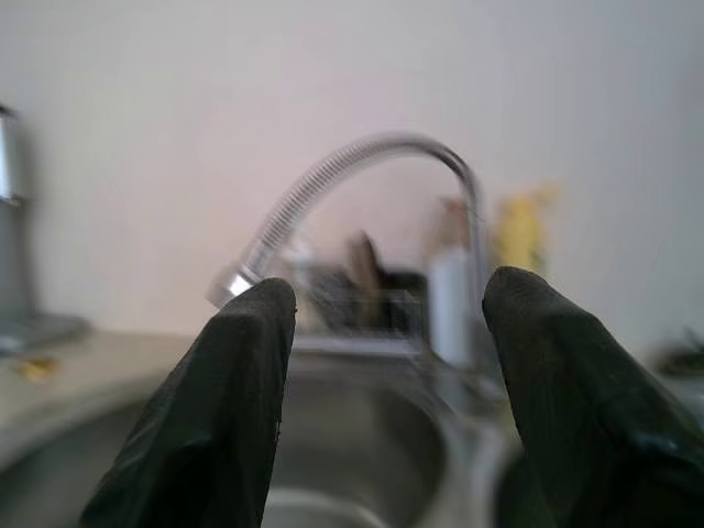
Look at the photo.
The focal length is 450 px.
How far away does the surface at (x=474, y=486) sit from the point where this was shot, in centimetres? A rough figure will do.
29 centimetres
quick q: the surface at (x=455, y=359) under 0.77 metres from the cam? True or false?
True
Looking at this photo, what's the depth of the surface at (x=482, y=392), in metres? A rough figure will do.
0.44 metres
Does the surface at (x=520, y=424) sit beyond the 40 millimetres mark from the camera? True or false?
True
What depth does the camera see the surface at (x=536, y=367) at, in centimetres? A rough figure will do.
7 centimetres
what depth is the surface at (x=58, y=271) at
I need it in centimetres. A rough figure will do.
85 centimetres
